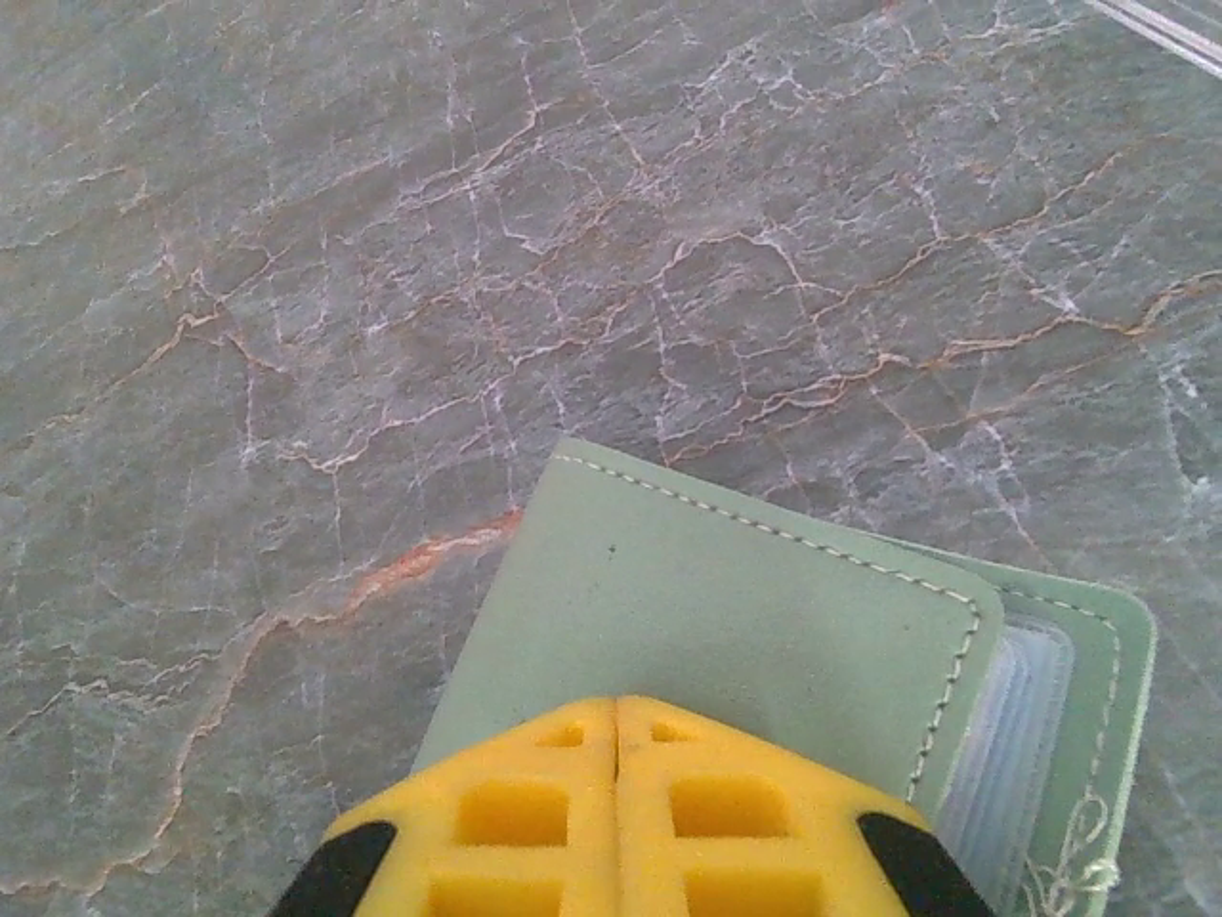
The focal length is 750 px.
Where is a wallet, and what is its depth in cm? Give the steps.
Position in the image: (978, 688)
Edges: (485, 601), (1133, 763)
Apparent span = √((1133 - 485)² + (763 - 601)²) = 668 px
Physical span ≈ 7.6 cm
Distance = focal length · physical span / apparent span = 750 · 7.6 / 668 = 8.5 cm
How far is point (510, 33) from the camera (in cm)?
15.9
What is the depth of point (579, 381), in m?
0.120
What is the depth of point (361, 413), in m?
0.134
